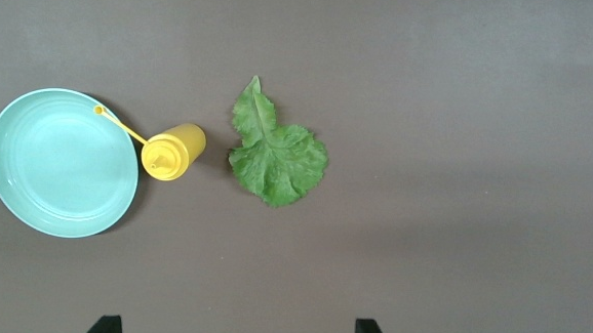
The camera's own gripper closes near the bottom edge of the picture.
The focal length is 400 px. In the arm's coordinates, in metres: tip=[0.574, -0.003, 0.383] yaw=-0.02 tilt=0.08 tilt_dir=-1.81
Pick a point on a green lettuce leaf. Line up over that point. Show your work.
Green lettuce leaf: pixel (280, 163)
Going straight down, the gripper lands at: (261, 175)
Gap right in the picture ≈ 0.025 m
Gap up in the picture ≈ 0.014 m
Picture right, in the arm's axes = (cos(yaw), sin(yaw)) = (cos(-0.02), sin(-0.02)) = (1.000, -0.020)
Picture up, in the arm's axes = (-sin(yaw), cos(yaw)) = (0.020, 1.000)
Move = gap right * picture right + gap up * picture up = 0.025 * (1.000, -0.020) + 0.014 * (0.020, 1.000) = (0.025, 0.013) m
New position = tip + move = (0.574, -0.003) + (0.025, 0.013) = (0.599, 0.010) m
Length of the move = sqrt(0.025^2 + 0.013^2) = 0.028 m
Lined up to begin with (within 0.02 m)? 0.028 >= 0.02, so no
